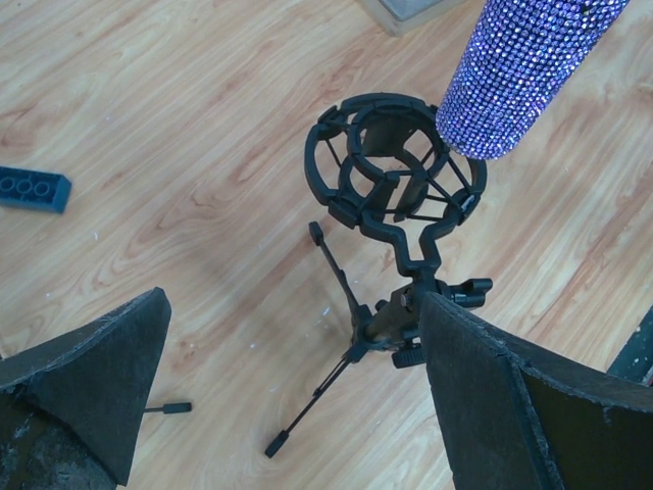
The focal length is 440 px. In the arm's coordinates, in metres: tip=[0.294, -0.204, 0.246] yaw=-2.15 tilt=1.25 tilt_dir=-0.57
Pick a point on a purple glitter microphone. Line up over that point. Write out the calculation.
Purple glitter microphone: pixel (535, 36)
Spot straight below the gripper: (293, 369)
Gap right in the image ≈ 0.073 m
Gap up in the image ≈ 0.069 m
Image right, in the arm's axes = (cos(yaw), sin(yaw)) = (cos(-2.15), sin(-2.15)) = (-0.547, -0.837)
Image up, in the arm's axes = (-sin(yaw), cos(yaw)) = (0.837, -0.547)
Move = gap right × image right + gap up × image up = 0.073 × (-0.547, -0.837) + 0.069 × (0.837, -0.547) = (0.018, -0.099) m
Goal = tip + move = (0.294, -0.204) + (0.018, -0.099) = (0.312, -0.303) m
Distance to move = √(0.018² + (-0.099)²) = 0.101 m
Lined up already (within 0.02 m)? 0.101 ≥ 0.02, so no
